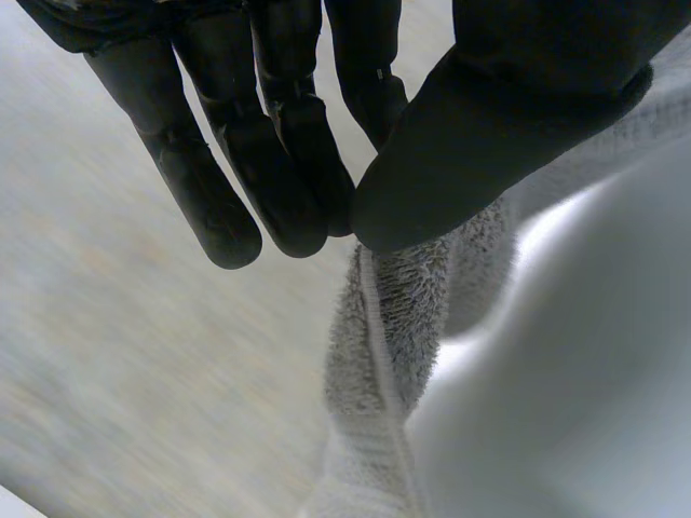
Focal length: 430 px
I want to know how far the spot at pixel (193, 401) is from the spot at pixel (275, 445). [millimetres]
127 millimeters
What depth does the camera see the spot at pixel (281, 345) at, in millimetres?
597 millimeters
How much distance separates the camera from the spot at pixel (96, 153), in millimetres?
558 millimeters
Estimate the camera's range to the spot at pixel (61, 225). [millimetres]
545 millimeters
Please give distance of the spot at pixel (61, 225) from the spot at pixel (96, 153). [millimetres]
104 millimeters
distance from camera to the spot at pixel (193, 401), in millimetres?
566 millimeters
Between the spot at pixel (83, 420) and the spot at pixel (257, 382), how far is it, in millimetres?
221 millimeters
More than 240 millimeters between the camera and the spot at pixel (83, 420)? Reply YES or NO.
YES
